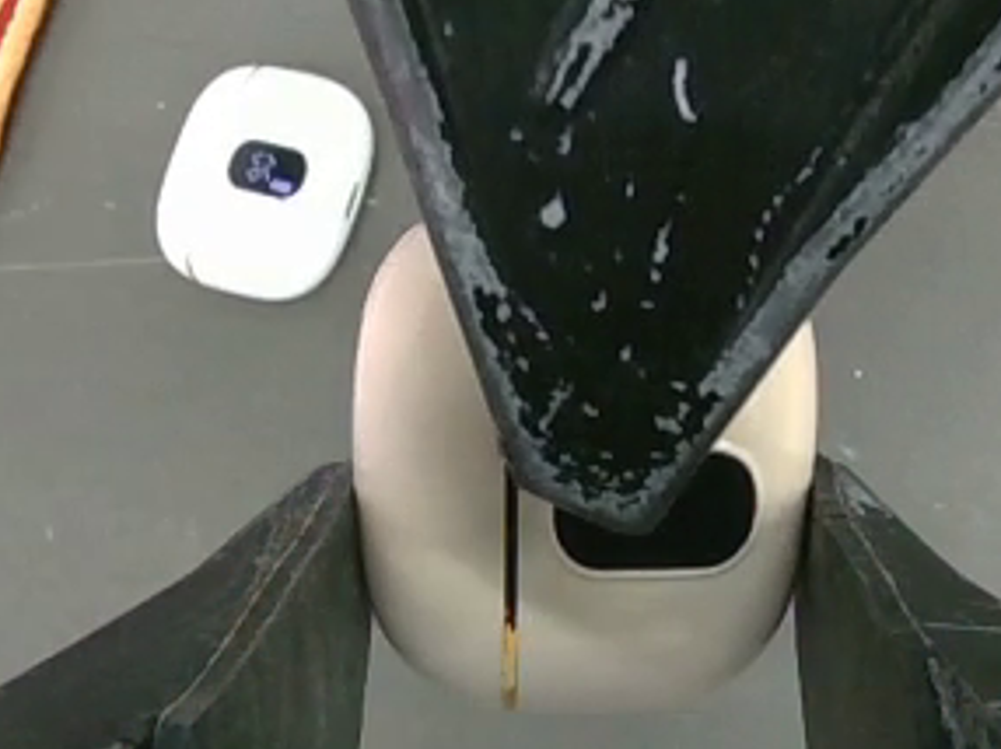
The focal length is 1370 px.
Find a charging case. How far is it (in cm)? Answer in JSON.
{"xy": [264, 180], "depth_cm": 30.5}
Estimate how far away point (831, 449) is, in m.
0.287
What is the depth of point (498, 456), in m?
0.125
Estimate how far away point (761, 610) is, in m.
0.132
